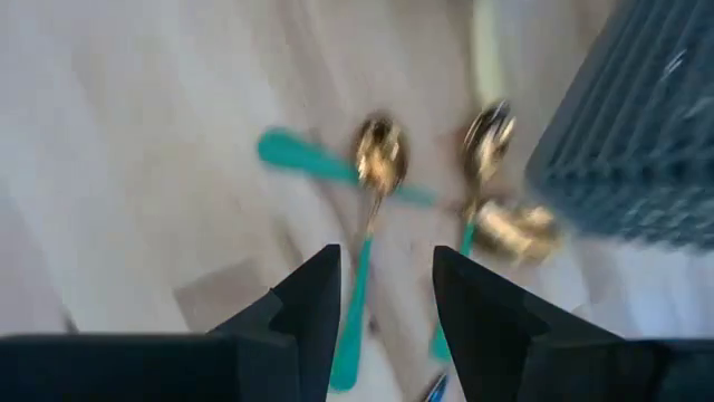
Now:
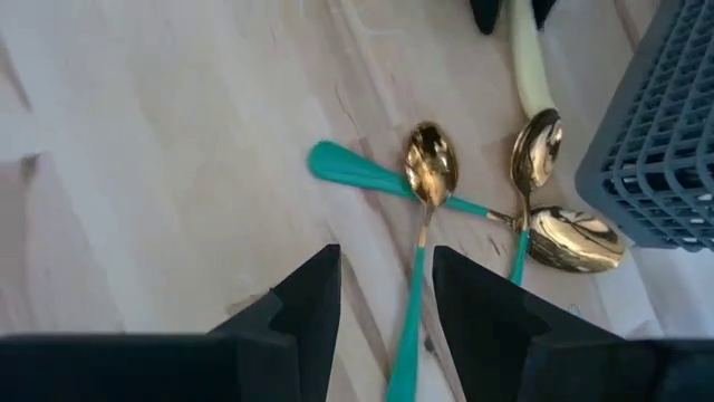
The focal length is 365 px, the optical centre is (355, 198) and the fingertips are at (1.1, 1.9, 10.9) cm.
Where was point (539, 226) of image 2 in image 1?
[486, 214]
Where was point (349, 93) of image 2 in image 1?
[302, 81]
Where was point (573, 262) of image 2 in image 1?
[516, 248]
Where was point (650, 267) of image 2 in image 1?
[591, 252]
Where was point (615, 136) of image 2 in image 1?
[562, 134]
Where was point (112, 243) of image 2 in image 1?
[54, 234]
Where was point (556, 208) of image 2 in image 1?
[503, 196]
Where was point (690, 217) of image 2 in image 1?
[626, 209]
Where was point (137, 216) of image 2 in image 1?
[80, 205]
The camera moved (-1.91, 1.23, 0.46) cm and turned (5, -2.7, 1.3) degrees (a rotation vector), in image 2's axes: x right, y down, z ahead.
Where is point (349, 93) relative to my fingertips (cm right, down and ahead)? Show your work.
Match in image 1: (302, 81)
Lens distortion: small
With the camera's turn undone = (302, 81) rotated by (-5, 2.7, -1.3) degrees = (318, 117)
Disparity in x = 318 − 349 = -31 px
Pixels from centre = 318 − 355 = -37 px
Depth = (focal length × move right − pixels from centre × move ahead) ÷ disparity = (365 × (-1.91) − (-37) × 0.46) ÷ (-31) = (-697.15 − (-17.02)) ÷ (-31) = -680.13 ÷ (-31) = 21.9 cm
Right of the camera = (x − centre x) × depth ÷ focal length = (349 − 355) × 21.9 ÷ 365 = -0.4 cm
Down from the camera = (y − centre y) × depth ÷ focal length = (93 − 198) × 21.9 ÷ 365 = -6.3 cm
Offset = (right, down, depth) − fingertips = (-0.4, -6.3, 21.9) − (1.1, 1.9, 10.9) = (-1.5, -8.2, 11.0) cm
Between the fingers? no
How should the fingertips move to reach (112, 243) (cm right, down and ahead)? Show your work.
Match in image 1: (54, 234)
Lens distortion: small
With the camera's turn undone = (54, 234) rotated by (-5, 2.7, -1.3) degrees = (79, 271)
Disparity in x = 79 − 112 = -33 px
Pixels from centre = 79 − 355 = -276 px
Depth = (focal length × move right − pixels from centre × move ahead) ÷ disparity = (365 × (-1.91) − (-276) × 0.46) ÷ (-33) = (-697.15 − (-126.96)) ÷ (-33) = -570.19 ÷ (-33) = 17.3 cm
Right of the camera = (x − centre x) × depth ÷ focal length = (112 − 355) × 17.3 ÷ 365 = -11.5 cm
Down from the camera = (y − centre y) × depth ÷ focal length = (243 − 198) × 17.3 ÷ 365 = 2.1 cm
Offset = (right, down, depth) − fingertips = (-11.5, 2.1, 17.3) − (1.1, 1.9, 10.9) = (-12.6, 0.2, 6.4) cm
Between the fingers? no
